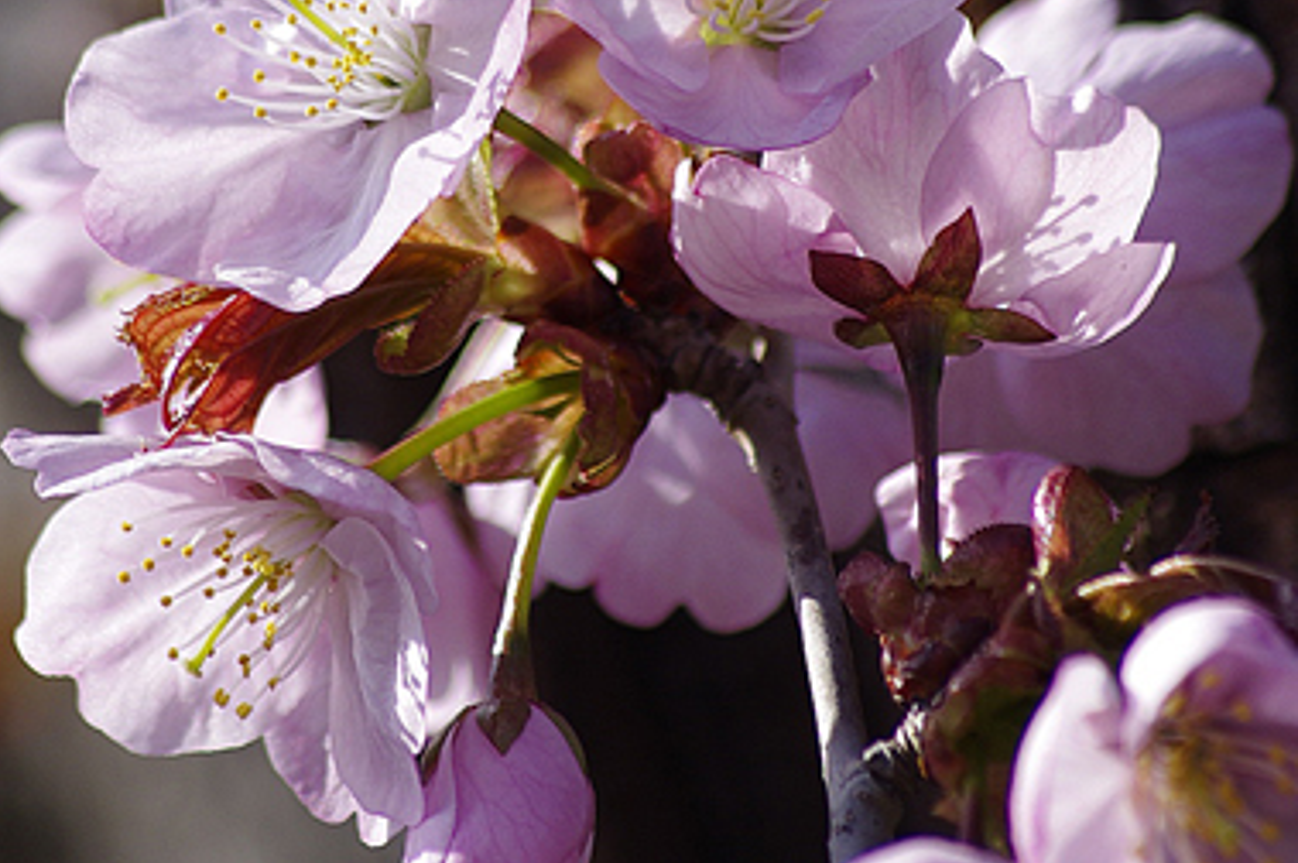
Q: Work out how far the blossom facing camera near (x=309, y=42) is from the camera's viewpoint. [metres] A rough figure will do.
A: 0.19m
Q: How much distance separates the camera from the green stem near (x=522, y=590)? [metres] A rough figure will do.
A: 0.17m
